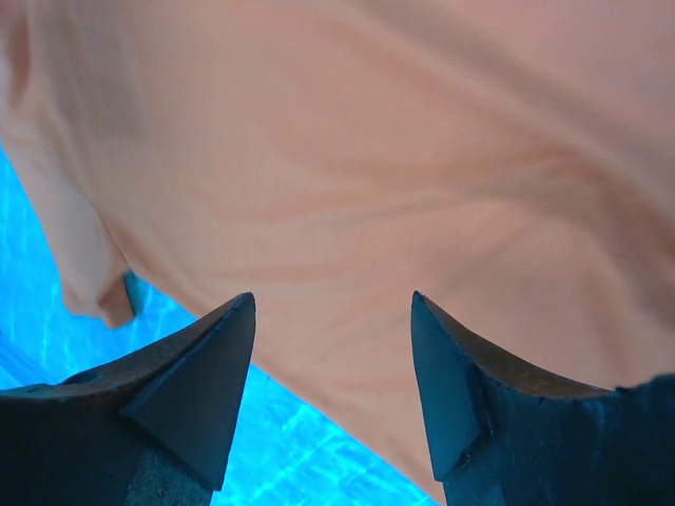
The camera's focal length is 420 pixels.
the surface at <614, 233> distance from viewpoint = 18.1 centimetres
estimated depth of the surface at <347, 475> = 32.4 centimetres
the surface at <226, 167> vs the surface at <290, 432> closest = the surface at <226, 167>
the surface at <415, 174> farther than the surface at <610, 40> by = 5.7 centimetres
